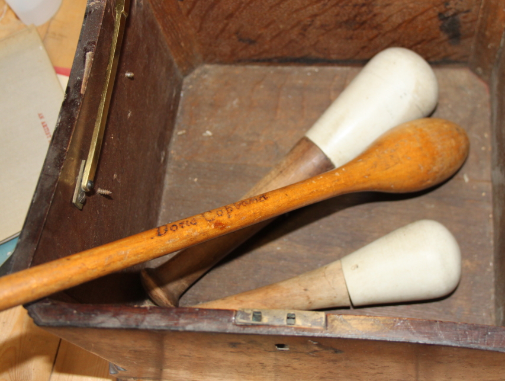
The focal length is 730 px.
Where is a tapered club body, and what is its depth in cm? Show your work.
Position in the image: (319, 151)
Edge pixels: (151, 296), (424, 61)
Span in the image = √((424 - 151)² + (296 - 61)²) = 360 px
Actual span ≈ 22.0 cm
Distance = focal length · actual span / span in the image = 730 · 22.0 / 360 = 44.6 cm
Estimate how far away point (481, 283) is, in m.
0.446
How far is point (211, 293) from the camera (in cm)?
45.1
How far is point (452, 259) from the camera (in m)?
0.413
